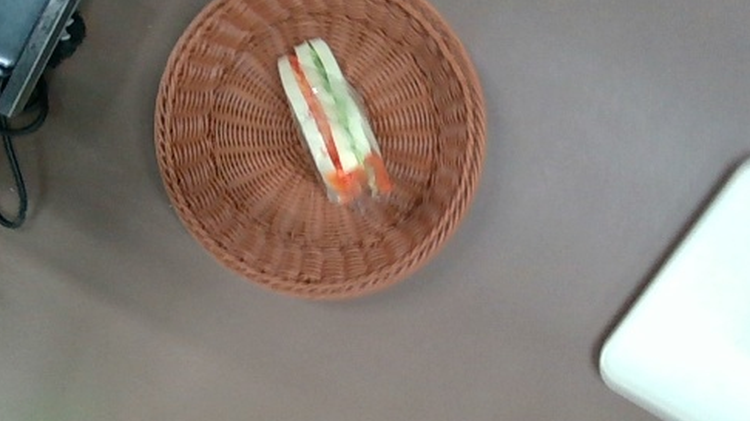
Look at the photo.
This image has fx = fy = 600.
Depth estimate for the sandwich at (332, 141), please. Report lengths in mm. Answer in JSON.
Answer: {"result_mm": 471}
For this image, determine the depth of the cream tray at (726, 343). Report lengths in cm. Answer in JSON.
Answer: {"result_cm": 59.6}
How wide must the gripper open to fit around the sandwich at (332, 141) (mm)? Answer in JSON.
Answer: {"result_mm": 51}
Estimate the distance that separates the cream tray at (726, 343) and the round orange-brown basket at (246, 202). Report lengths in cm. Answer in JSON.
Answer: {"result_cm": 50.0}
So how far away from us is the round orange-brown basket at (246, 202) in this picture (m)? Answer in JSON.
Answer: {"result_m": 0.593}
